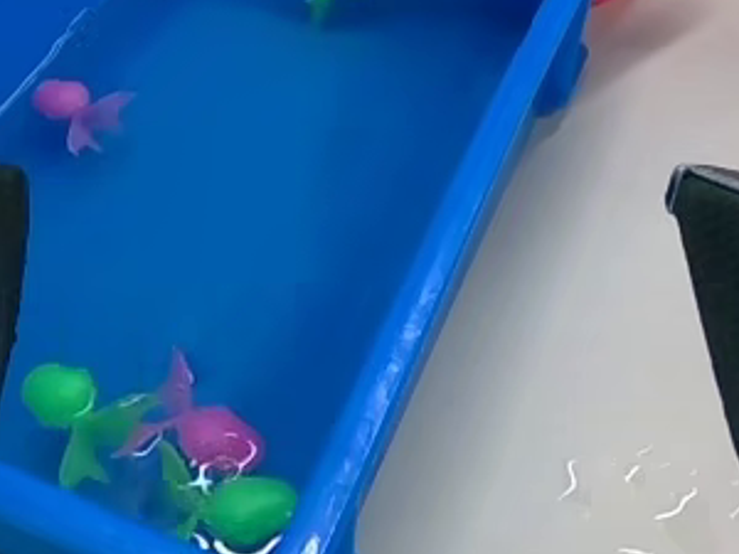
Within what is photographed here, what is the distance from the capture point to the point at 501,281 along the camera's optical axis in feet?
1.065

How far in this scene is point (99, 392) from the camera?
0.892 feet

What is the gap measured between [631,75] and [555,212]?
0.090m

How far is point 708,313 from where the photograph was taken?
0.098 metres

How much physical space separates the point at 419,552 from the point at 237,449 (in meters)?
0.056

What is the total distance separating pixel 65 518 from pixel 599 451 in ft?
0.521

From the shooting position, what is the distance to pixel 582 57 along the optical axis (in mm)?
397

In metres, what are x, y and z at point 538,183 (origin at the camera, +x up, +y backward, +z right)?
(0.035, -0.356, 0.060)

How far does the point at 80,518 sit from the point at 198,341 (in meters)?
0.096

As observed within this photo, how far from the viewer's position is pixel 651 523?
27.7cm

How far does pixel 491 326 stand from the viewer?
312 mm

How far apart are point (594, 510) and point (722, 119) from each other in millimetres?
184

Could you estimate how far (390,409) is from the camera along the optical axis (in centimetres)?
21.6

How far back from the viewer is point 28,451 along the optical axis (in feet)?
0.849

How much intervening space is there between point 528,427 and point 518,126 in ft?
0.289

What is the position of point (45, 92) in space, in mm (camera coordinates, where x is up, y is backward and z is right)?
(68, -343, -118)

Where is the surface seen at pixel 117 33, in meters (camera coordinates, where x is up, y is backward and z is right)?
(0.098, -0.375, -0.100)

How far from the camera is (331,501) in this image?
0.198 metres
